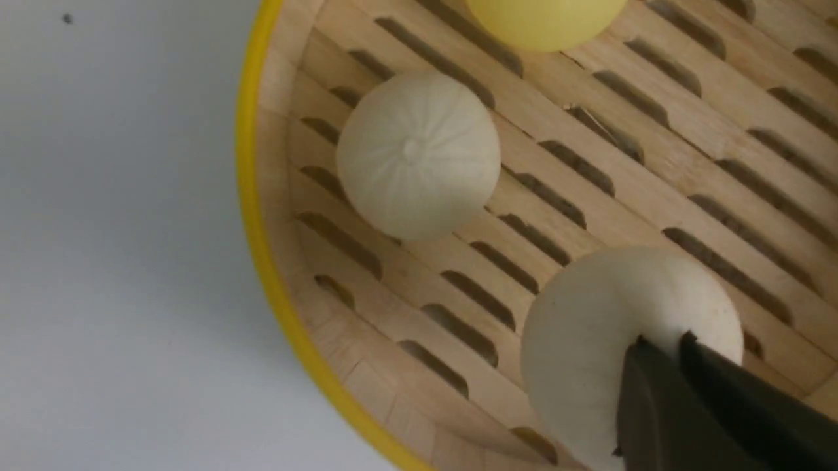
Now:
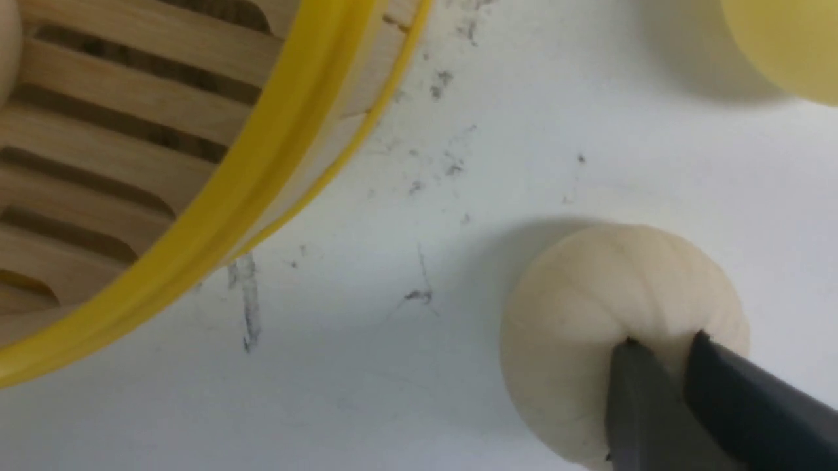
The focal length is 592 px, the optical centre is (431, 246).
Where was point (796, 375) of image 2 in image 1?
out of view
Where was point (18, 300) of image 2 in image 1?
[526, 444]
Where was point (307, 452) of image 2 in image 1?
out of view
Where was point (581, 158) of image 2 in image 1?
out of view
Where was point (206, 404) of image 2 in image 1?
out of view
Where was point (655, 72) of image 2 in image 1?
out of view
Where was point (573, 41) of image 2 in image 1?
out of view
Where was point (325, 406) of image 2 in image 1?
out of view
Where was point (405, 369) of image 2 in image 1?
out of view
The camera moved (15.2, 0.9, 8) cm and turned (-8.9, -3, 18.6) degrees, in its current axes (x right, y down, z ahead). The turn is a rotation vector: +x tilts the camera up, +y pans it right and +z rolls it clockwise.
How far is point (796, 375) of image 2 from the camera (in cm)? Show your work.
In image 1: out of view, so can't triangulate
Depth ~ 14.5 cm
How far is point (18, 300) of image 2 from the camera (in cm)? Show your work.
In image 1: (526, 444)
Lens distortion: small
Without the rotation = (526, 444) rotated by (8.9, 3, -18.6) degrees = (596, 305)
Disparity in x = 596 - 18 = 578 px
Pixels from centre = 596 - 431 = 165 px
Depth = (focal length * move right - pixels from centre * move ahead) / disparity = (592 * 15.2 - 165 * 8) / 578 = (8998.4 - 1320) / 578 = 7678.4 / 578 = 13.3 cm
